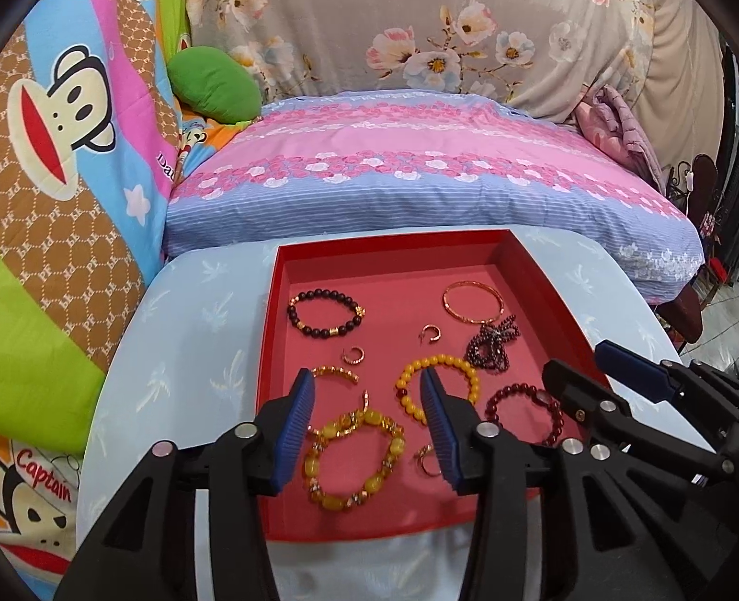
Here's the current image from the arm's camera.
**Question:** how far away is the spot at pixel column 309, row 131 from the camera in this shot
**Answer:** That's 58.8 cm.

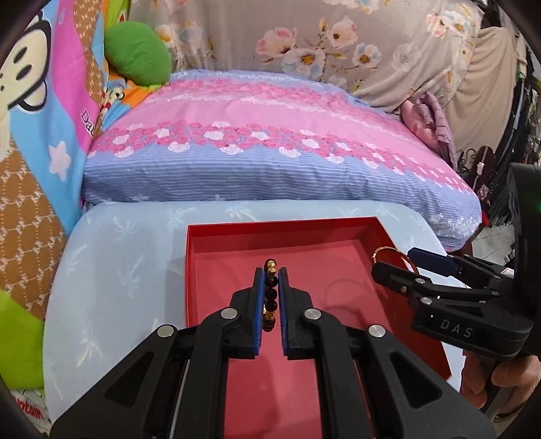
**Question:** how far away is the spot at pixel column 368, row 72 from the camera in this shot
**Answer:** That's 81.7 cm.

